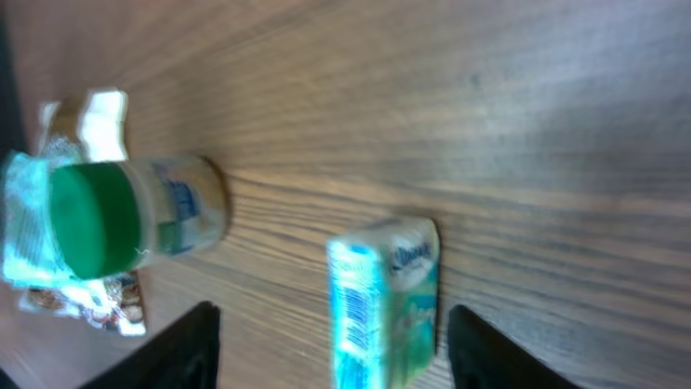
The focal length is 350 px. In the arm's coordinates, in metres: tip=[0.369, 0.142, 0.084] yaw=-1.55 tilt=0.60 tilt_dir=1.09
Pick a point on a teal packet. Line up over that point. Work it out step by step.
Teal packet: pixel (384, 255)
Where the gripper would land: (400, 272)
Error right in the image ≈ -0.004 m
Error up in the image ≈ 0.008 m
Image right, in the arm's axes = (cos(yaw), sin(yaw)) = (cos(-1.55), sin(-1.55)) = (0.021, -1.000)
Image up, in the arm's axes = (-sin(yaw), cos(yaw)) = (1.000, 0.021)
Move = error right × image right + error up × image up = -0.004 × (0.021, -1.000) + 0.008 × (1.000, 0.021) = (0.008, 0.004) m
Target = tip + move = (0.369, 0.142) + (0.008, 0.004) = (0.377, 0.146) m
Length of the move = √(0.008² + 0.004²) = 0.009 m
Lined up before the move (within 0.02 m)? 0.009 < 0.02, so yes
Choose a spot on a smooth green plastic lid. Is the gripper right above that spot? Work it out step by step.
Smooth green plastic lid: pixel (94, 211)
Where the gripper would land: (400, 272)
Error right in the image ≈ -0.149 m
Error up in the image ≈ 0.013 m
Image right, in the arm's axes = (cos(yaw), sin(yaw)) = (cos(-1.55), sin(-1.55)) = (0.021, -1.000)
Image up, in the arm's axes = (-sin(yaw), cos(yaw)) = (1.000, 0.021)
Move = error right × image right + error up × image up = -0.149 × (0.021, -1.000) + 0.013 × (1.000, 0.021) = (0.010, 0.149) m
Target = tip + move = (0.369, 0.142) + (0.010, 0.149) = (0.379, 0.291) m
Length of the move = √(0.010² + 0.149²) = 0.149 m
Lined up (within 0.02 m)? 0.149 ≥ 0.02, so no
